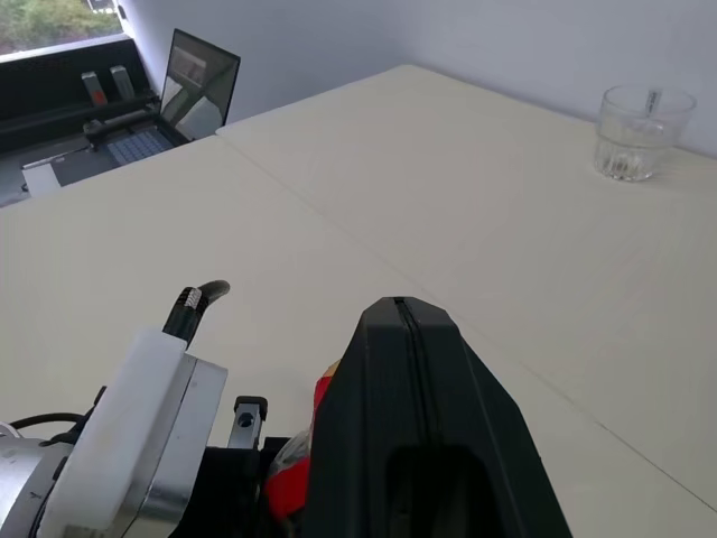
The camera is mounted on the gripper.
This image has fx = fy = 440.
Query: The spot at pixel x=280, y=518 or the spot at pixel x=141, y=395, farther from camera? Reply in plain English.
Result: The spot at pixel x=280, y=518 is more distant.
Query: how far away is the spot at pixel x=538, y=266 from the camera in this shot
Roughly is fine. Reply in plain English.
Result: 39cm from the camera.
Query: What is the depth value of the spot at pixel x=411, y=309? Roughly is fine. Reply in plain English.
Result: About 8cm.
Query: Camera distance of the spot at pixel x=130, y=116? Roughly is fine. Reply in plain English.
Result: Maybe 102cm.
